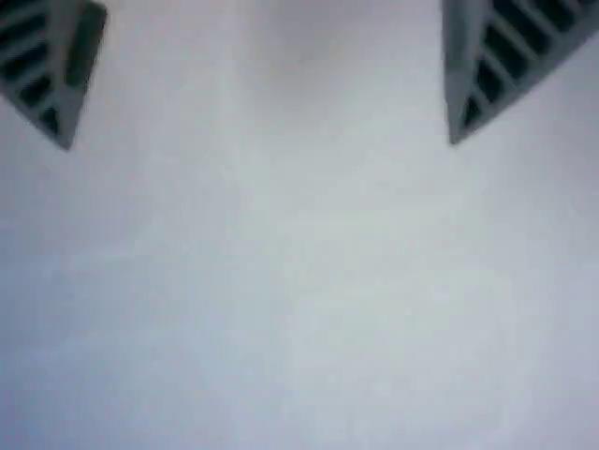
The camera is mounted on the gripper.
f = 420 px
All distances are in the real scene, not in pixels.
> The point at column 244, row 420 to the point at column 415, row 168, how far?
14.1 centimetres.
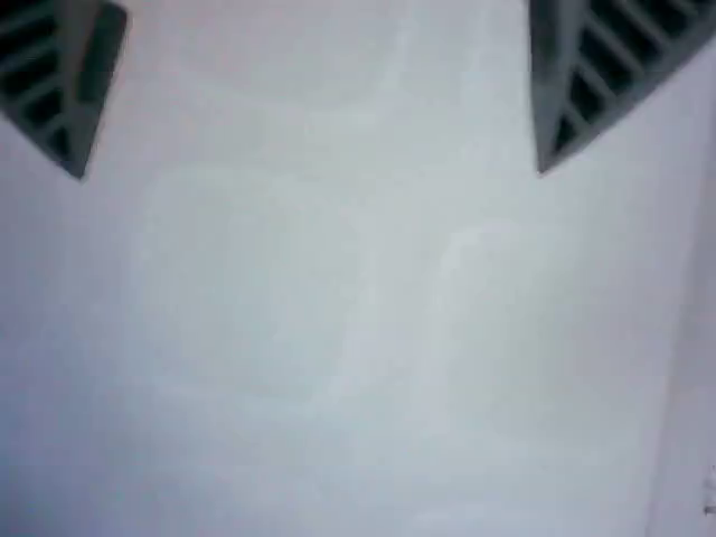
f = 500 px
> The point at column 538, row 356 to the point at column 2, row 464, how far?
26.8 centimetres.
